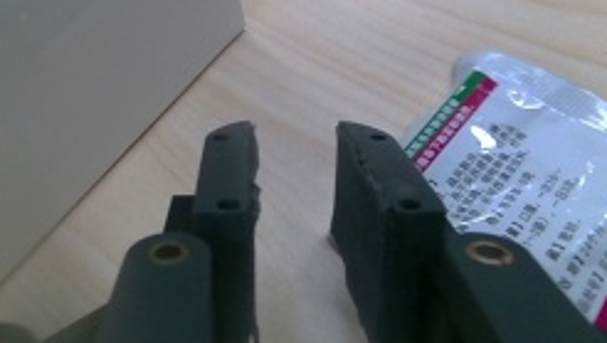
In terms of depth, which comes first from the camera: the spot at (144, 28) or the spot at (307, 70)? spot at (144, 28)
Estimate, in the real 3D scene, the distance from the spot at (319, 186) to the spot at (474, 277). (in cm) 7.8
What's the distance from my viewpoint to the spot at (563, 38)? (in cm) 16.2
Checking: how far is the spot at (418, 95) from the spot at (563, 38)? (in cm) 4.7
